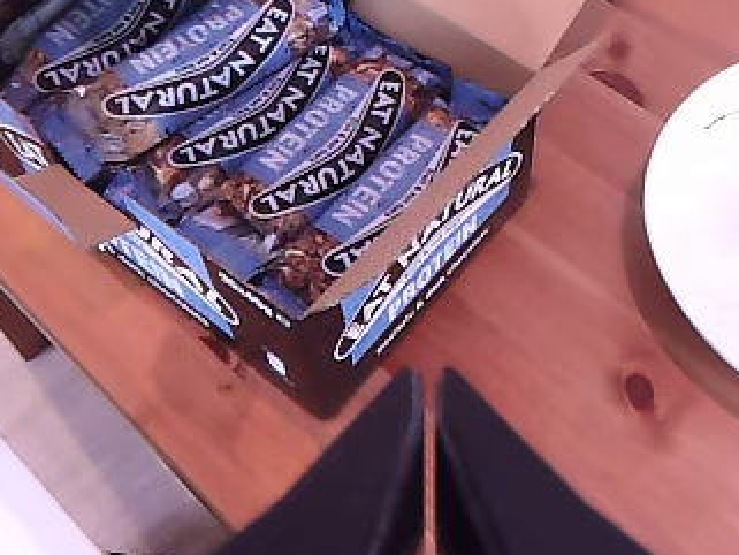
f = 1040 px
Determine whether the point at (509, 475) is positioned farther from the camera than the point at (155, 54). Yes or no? No
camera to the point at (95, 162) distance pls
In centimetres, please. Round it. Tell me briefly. The point at (95, 162) sits about 43 cm away.
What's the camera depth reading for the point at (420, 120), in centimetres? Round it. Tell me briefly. The camera is 44 cm from the point at (420, 120).
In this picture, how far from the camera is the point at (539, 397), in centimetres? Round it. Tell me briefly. Depth: 43 cm.
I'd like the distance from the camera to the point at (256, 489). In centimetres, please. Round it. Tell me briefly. About 42 cm.
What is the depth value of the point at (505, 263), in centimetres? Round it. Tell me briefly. The camera is 46 cm from the point at (505, 263).
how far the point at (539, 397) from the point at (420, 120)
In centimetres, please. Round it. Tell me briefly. About 12 cm apart.
